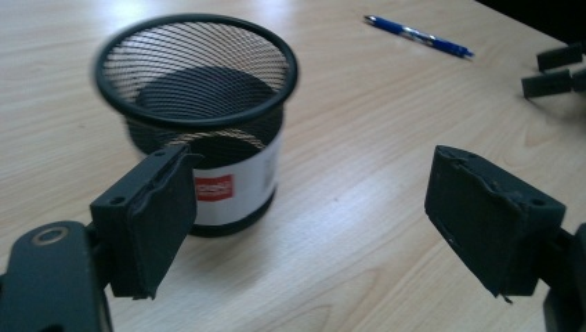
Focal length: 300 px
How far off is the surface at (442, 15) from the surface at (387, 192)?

Around 14.7 in.

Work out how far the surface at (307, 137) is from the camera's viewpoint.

Around 10.1 in.

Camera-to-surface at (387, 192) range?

Around 9.0 in.

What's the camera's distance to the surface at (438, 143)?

Around 10.7 in.

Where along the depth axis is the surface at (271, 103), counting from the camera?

Around 5.1 in.

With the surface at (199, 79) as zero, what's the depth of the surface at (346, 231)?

Around 1.6 in.

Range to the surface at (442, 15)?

Around 18.0 in.

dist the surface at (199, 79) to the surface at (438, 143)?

Around 8.4 in.

